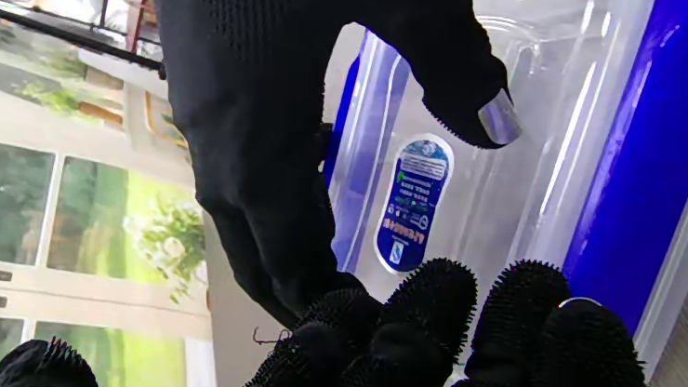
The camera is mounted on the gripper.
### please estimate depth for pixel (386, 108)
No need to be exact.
229 millimetres.

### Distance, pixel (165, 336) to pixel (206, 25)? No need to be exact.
529 millimetres.

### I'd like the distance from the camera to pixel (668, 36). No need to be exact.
135 millimetres.

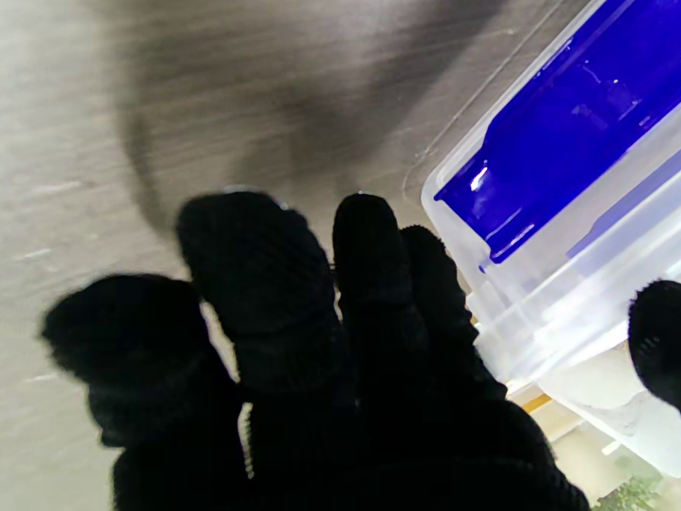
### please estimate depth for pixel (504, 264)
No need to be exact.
122 millimetres.

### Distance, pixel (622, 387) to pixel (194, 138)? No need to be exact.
574 millimetres.

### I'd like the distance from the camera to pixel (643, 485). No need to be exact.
394 millimetres.

